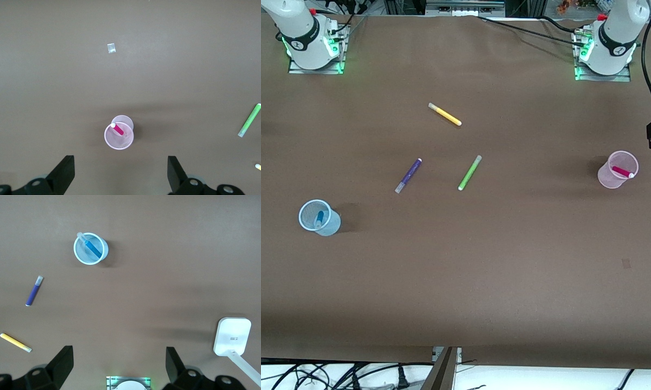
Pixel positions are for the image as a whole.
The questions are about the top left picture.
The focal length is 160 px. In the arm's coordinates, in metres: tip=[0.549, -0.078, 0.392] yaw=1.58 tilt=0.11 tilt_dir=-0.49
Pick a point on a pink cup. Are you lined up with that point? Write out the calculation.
Pink cup: pixel (119, 135)
Where the gripper would land: (135, 96)
Error right in the image: about -0.058 m
Error up in the image: about -0.143 m
Image right, in the arm's axes = (cos(yaw), sin(yaw)) = (cos(1.58), sin(1.58)) = (-0.009, 1.000)
Image up, in the arm's axes = (-sin(yaw), cos(yaw)) = (-1.000, -0.009)
Move = error right * image right + error up * image up = -0.058 * (-0.009, 1.000) + (-0.143) * (-1.000, -0.009) = (0.144, -0.057) m
Goal = tip + move = (0.549, -0.078) + (0.144, -0.057) = (0.693, -0.135) m
Distance to move = sqrt(0.144^2 + (-0.057)^2) = 0.155 m
Lined up (within 0.02 m)? 0.155 >= 0.02, so no
